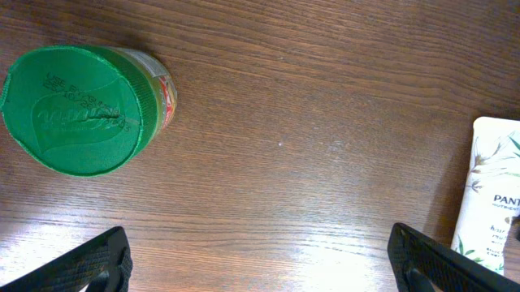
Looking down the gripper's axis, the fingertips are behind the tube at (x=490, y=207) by 11.7 cm.
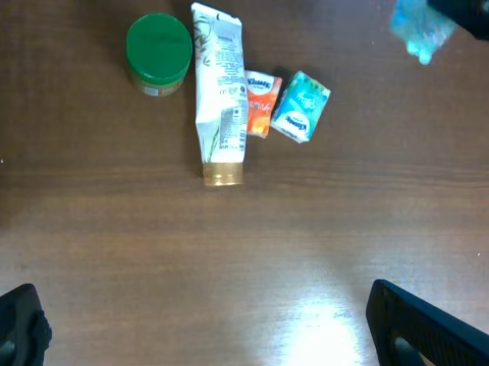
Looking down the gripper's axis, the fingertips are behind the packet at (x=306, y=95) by 34.8 cm.
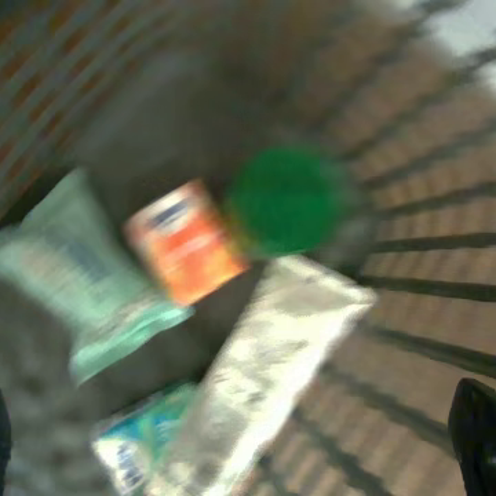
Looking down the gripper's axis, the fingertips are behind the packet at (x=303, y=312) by 19.0 cm.
